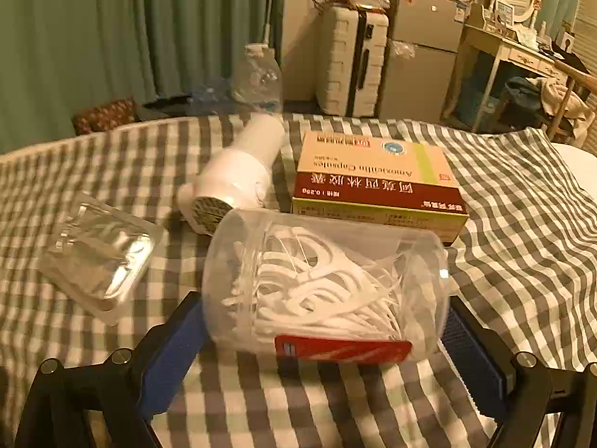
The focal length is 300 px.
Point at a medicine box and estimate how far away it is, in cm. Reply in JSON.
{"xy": [377, 184], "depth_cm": 16.8}
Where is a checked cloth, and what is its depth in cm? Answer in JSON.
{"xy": [277, 417], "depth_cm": 10.3}
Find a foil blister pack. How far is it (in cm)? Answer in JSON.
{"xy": [100, 256], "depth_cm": 13.9}
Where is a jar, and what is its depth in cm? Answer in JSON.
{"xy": [325, 284], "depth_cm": 10.0}
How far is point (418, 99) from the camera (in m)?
1.452
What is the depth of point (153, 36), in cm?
130.6
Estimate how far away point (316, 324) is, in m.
0.094
